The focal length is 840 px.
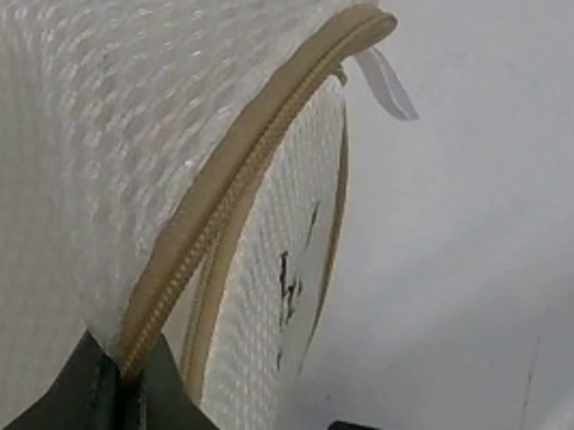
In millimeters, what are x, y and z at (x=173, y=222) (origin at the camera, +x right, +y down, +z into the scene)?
(-18, 1, 128)

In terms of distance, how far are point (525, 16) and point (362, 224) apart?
201 millimetres

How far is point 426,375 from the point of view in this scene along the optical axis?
1.396 feet

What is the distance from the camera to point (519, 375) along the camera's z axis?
1.625ft

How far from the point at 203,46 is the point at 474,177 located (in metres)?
0.342

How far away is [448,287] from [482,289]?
0.034 metres

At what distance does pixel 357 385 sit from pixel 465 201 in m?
0.127

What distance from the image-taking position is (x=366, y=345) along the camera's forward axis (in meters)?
0.389

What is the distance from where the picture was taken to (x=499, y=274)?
48.2cm

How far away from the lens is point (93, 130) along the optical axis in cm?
13.7

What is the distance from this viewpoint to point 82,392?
0.106m

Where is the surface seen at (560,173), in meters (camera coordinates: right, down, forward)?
(0.164, -0.025, 0.542)

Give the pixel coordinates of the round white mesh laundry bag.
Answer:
[18, 153]

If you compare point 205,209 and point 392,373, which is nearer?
point 205,209

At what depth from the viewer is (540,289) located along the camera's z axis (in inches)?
20.40

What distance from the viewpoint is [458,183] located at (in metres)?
0.454
